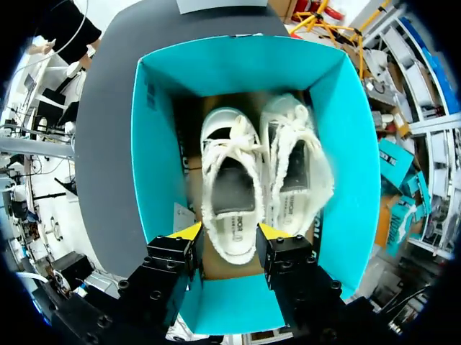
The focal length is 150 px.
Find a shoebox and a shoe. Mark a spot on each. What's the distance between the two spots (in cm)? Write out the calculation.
Shoebox: pixel (186, 79), depth: about 19.1 cm
Shoe: pixel (233, 203), depth: about 19.8 cm
Offset in the image plane: about 19.2 cm
Depth offset = 19.8 - 19.1 = 0.7 cm
Straight-line distance = sqrt(offset in the image plane^2 + depth offset^2) = sqrt(19.2^2 + 0.7^2) = 19.2 cm
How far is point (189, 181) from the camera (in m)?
0.27
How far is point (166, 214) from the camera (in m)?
0.17
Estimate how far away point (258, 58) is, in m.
0.16
